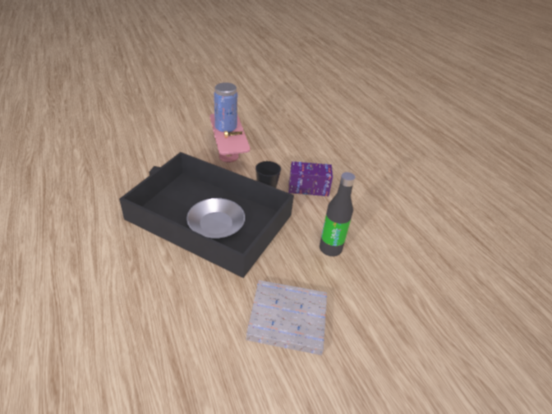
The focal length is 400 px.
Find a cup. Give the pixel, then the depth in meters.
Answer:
(269,171), 1.180 meters

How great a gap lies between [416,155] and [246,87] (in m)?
0.757

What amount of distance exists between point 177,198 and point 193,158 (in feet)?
0.419

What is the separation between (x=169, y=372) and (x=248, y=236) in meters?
0.398

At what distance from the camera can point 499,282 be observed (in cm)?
101.1

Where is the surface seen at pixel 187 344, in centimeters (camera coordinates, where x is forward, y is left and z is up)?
(81.4, 18.1, -28.2)

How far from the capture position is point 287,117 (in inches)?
60.85

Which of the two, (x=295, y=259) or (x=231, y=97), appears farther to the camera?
(x=231, y=97)

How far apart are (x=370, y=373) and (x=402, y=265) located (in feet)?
1.022

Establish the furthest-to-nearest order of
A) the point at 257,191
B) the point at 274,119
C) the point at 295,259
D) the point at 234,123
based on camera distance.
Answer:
the point at 274,119 > the point at 234,123 > the point at 257,191 > the point at 295,259

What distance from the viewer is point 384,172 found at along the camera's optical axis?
1.319m

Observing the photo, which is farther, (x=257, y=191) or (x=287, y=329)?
(x=257, y=191)

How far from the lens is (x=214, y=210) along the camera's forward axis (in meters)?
1.111

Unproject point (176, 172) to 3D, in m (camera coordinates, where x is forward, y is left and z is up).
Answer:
(1.203, 0.303, 0.104)

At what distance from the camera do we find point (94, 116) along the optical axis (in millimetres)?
1462

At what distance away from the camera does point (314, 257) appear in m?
1.023

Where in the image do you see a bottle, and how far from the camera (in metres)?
(338, 218), 0.943 metres

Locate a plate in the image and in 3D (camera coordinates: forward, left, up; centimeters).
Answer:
[216, 218], at (109.1, 16.3, -3.0)

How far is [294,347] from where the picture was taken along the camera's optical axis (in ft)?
2.692

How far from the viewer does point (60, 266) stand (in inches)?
36.68

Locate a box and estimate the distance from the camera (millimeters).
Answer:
[288, 317], 857 millimeters
